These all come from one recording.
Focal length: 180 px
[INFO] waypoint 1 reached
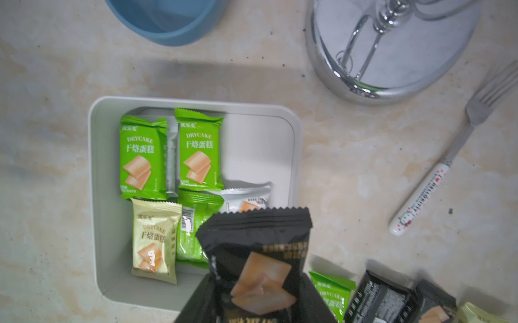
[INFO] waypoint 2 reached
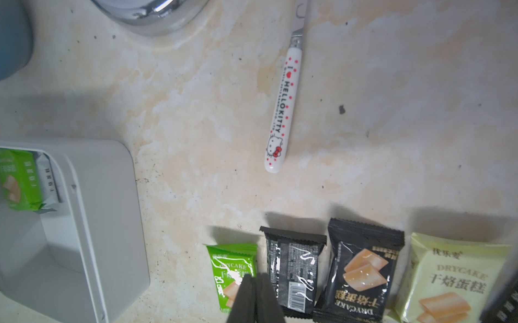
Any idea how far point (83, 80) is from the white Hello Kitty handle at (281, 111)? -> 0.21 meters
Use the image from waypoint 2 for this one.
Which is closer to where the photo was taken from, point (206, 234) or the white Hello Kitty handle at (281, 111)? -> The white Hello Kitty handle at (281, 111)
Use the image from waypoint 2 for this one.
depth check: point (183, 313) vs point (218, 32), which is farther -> Point (183, 313)
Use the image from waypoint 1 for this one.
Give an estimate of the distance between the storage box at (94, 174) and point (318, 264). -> 0.25 meters
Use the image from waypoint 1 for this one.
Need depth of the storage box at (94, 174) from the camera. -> 0.16 meters
